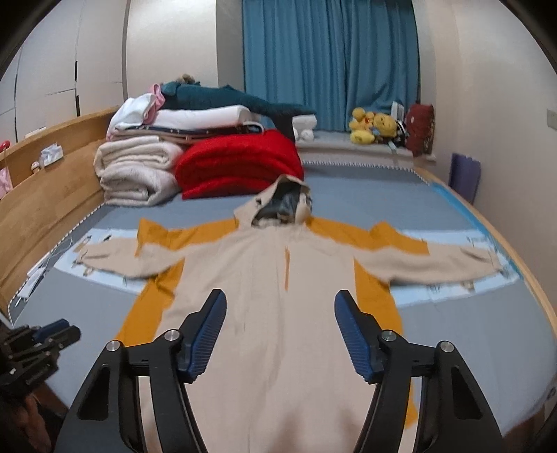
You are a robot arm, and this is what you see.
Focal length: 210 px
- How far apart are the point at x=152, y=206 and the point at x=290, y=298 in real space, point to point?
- roughly 84.8 centimetres
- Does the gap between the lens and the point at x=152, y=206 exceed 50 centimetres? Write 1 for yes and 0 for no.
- 1
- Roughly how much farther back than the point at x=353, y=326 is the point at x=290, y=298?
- I'd say 36.8 centimetres.
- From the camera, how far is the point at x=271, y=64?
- Its depth is about 149.9 centimetres.
